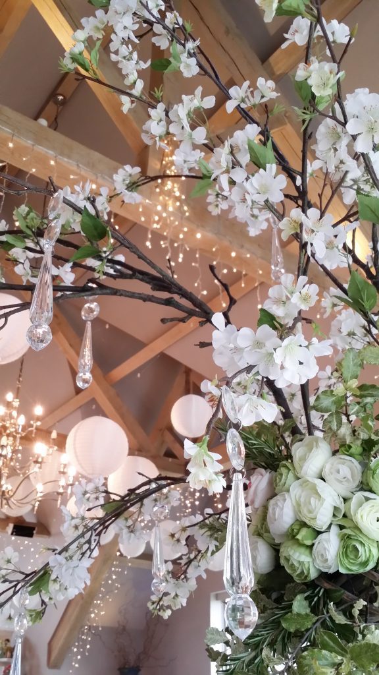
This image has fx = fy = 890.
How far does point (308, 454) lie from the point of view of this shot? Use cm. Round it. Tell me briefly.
Roughly 84cm from the viewpoint.
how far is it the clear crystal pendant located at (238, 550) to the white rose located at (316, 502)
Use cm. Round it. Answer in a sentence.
I get 11cm.
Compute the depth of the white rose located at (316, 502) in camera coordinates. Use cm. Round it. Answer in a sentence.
Its depth is about 81cm.
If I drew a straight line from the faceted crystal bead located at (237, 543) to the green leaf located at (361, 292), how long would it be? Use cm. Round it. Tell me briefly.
approx 26cm
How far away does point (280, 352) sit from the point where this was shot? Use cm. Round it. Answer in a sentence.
The camera is 79cm from point (280, 352).
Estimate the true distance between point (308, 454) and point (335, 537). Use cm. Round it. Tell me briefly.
Close to 8cm.
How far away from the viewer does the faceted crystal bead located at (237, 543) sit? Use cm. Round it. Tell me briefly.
Looks like 73cm.
